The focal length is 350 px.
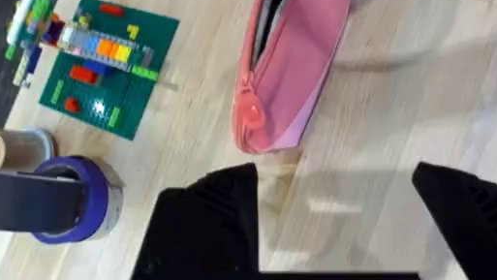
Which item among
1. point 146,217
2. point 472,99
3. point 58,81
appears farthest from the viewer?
point 58,81

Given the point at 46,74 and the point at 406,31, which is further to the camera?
the point at 46,74

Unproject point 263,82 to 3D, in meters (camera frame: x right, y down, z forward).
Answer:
(0.013, -0.049, 0.299)

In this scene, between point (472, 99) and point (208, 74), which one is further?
point (208, 74)

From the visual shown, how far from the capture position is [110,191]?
1.324 ft

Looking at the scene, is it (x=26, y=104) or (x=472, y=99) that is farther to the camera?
(x=26, y=104)

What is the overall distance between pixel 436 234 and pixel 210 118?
0.853 ft

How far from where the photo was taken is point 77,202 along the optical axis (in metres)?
0.36

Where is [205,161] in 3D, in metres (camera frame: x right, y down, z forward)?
(-0.049, 0.024, 0.401)

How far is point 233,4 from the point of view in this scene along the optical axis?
42.5cm

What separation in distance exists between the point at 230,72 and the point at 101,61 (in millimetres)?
143

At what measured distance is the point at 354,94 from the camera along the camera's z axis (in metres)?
0.36

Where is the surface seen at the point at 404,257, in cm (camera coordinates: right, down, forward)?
(14.6, 10.9, 32.4)

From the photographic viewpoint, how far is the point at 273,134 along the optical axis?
0.34 meters

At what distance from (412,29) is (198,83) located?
239mm

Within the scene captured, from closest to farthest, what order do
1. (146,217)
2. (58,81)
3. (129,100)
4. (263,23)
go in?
(263,23) → (146,217) → (129,100) → (58,81)

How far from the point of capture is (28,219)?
31.9cm

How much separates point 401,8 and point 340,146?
6.15 inches

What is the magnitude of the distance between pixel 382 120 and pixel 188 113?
21.5 cm

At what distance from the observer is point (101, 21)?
47.6 centimetres

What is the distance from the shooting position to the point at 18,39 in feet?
1.26

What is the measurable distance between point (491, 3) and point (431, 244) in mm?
239

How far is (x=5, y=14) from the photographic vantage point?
181.0 centimetres
